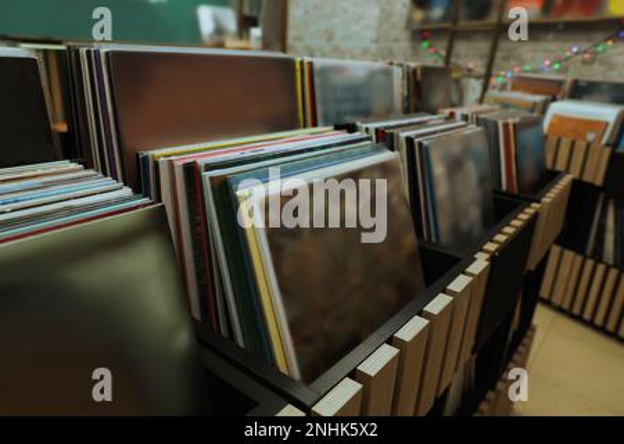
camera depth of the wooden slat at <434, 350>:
73.4 centimetres
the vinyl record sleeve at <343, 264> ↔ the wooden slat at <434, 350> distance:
18.7 centimetres
